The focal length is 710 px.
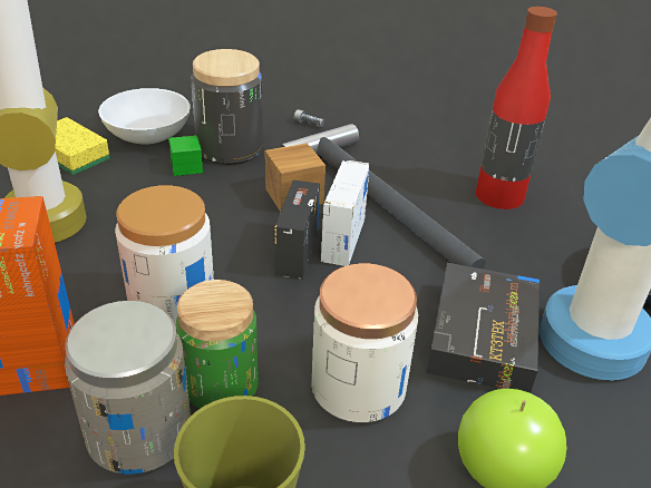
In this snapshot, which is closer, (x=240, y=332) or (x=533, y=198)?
(x=240, y=332)

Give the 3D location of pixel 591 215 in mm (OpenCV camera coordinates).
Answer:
(217, -23, 582)

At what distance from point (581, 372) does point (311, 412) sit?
25.0 centimetres

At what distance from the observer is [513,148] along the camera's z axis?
81.4 cm

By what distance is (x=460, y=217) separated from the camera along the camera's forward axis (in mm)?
847

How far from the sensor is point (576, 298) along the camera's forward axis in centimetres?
65.4

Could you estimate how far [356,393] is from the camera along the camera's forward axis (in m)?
0.574

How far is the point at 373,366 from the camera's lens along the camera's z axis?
1.817ft

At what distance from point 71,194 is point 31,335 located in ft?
0.836

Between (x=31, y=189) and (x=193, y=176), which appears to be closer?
(x=31, y=189)

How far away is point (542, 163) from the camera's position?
37.59 inches

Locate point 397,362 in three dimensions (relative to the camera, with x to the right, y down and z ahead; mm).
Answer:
(57, 94, 563)

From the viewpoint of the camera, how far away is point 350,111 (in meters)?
1.048

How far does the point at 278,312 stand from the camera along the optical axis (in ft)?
2.313

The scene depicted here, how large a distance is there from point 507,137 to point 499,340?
10.69 inches

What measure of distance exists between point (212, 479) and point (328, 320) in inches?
5.73

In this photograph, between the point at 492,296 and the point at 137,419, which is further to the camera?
the point at 492,296
